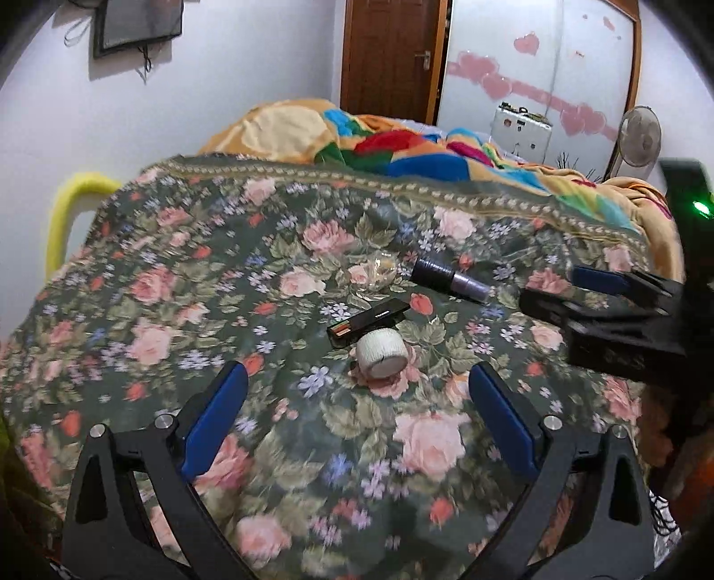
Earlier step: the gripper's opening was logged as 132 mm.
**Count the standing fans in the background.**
There is one fan in the background.

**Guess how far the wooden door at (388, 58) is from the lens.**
I'd estimate 1.789 metres.

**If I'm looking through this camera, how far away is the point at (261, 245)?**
Somewhere near 0.314 metres.

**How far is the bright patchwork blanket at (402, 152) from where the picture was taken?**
0.433 metres from the camera.

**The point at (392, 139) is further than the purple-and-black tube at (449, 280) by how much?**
Just about 0.212 metres.

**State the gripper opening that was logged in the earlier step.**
132 mm

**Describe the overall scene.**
A bedroom is seen from behind a dark gripper with blue pads, with a dark floral cover spread out in front of it. A few small items lie in the middle of the cover, and a colorful blanket is bunched up behind them. In the background are a brown door, a white sliding wardrobe with pink hearts and a fan, while another gripper reaches in from the right.

